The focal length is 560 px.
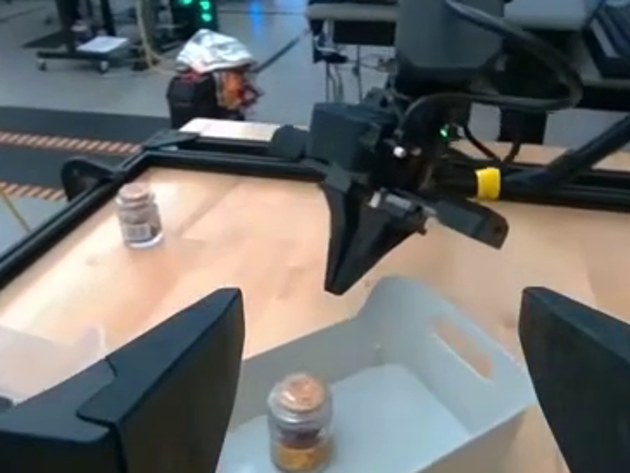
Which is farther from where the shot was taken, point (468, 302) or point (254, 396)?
point (468, 302)

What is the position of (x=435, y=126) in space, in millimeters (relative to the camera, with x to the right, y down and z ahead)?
(79, -72, 364)

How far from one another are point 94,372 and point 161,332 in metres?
0.014

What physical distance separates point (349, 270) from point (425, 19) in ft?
0.583

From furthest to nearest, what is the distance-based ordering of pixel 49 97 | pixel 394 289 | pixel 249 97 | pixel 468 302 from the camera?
pixel 49 97 > pixel 249 97 > pixel 468 302 > pixel 394 289

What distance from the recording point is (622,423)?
75 mm

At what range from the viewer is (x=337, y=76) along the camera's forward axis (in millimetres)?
1082

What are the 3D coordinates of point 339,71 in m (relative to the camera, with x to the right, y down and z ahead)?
(0.047, -0.317, 1.068)

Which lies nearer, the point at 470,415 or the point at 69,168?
the point at 470,415

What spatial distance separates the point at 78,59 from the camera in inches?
176.35

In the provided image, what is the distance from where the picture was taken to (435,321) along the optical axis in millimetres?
384

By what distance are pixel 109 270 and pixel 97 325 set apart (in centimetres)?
8.4

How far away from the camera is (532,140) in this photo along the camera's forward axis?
34.08 inches

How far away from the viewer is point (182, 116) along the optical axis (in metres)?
2.637

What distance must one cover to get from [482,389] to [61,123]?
11.263 feet

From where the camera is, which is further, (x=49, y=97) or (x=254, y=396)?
(x=49, y=97)

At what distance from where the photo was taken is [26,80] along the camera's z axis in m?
4.074

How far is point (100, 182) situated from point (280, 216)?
0.230m

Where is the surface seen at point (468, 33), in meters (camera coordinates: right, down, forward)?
(0.083, -0.110, 0.298)

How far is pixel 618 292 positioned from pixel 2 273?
573 mm

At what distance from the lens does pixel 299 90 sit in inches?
137.69

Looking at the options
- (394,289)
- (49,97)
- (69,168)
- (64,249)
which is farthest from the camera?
(49,97)

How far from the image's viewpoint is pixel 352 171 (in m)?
0.348
